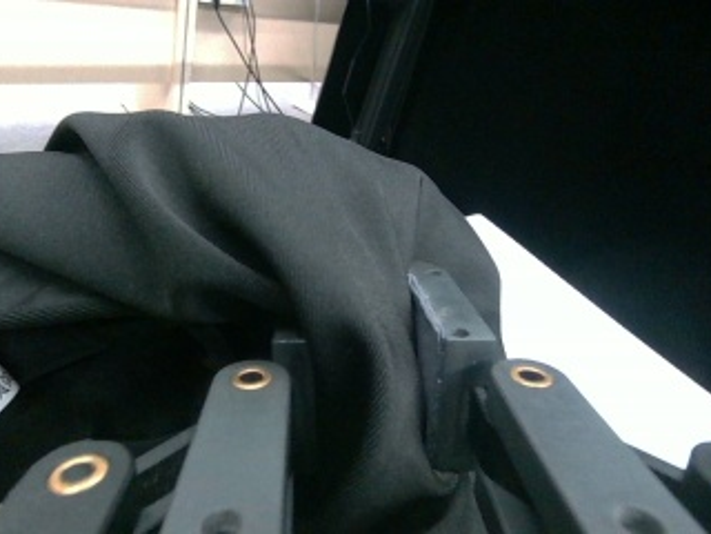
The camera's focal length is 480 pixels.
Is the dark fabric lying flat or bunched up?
It is bunched up in loose folds.

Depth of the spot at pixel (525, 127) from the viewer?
126.0 cm.

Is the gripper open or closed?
It is partly closed, with its fingers on either side of what it is gripping.

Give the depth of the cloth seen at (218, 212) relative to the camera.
8.9 cm.

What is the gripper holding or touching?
It is holding a piece of dark fabric between its fingers.

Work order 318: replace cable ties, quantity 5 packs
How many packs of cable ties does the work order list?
5 packs

